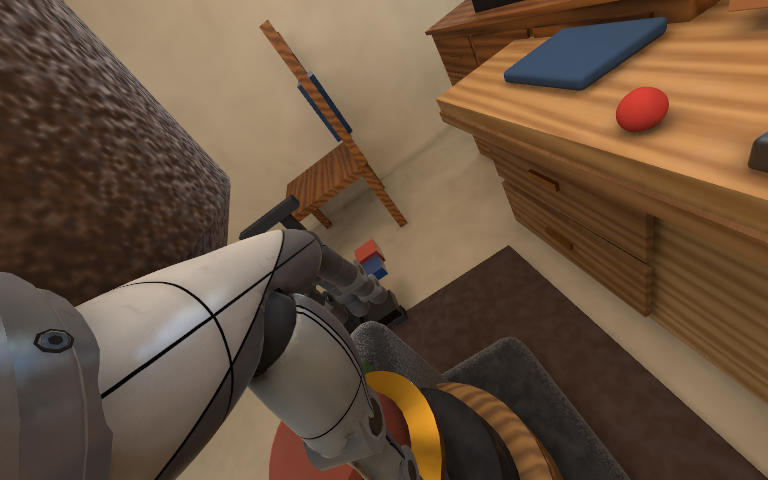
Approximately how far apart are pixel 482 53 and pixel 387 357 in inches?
51.87

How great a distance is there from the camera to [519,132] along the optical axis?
0.667 meters

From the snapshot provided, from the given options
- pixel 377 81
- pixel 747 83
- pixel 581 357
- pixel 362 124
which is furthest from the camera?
pixel 362 124

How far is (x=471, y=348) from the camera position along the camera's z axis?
114.5 cm

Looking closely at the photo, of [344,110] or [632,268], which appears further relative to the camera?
[344,110]

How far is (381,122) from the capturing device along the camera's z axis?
7.859ft

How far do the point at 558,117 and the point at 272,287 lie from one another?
2.286ft

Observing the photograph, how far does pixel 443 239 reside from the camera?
167.0 cm

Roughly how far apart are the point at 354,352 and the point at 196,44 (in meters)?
2.526

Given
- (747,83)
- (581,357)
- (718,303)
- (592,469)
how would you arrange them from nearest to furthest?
(747,83)
(718,303)
(592,469)
(581,357)

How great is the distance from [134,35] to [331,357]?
8.664 ft

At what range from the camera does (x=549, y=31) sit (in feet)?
2.800

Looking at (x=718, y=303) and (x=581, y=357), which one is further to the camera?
(x=581, y=357)

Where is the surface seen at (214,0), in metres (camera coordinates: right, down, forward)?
(-1.070, -1.511, 1.760)

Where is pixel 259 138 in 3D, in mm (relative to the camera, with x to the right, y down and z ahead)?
(-998, -813, 2235)

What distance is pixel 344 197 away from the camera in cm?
268.1

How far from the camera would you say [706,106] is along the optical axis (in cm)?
41.5

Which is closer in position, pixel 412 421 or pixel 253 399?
pixel 412 421

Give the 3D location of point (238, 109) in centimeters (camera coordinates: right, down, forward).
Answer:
(-109.4, -98.1, 209.8)

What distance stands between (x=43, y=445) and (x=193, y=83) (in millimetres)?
2570

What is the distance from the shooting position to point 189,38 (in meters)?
1.826

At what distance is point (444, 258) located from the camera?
1566mm

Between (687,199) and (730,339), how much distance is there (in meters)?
0.506
